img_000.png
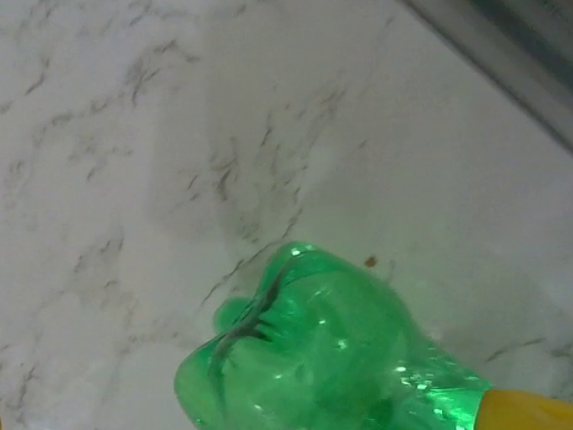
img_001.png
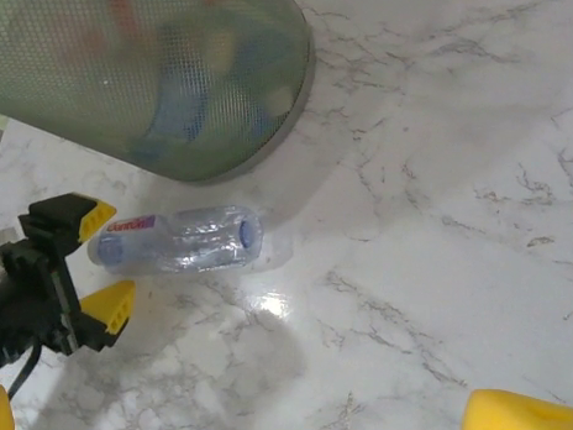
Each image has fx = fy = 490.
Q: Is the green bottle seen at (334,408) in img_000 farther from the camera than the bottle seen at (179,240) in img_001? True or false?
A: False
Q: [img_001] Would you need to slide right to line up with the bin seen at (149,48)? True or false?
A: False
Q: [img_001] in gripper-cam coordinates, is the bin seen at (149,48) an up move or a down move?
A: Up
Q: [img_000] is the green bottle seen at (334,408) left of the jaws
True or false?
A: False
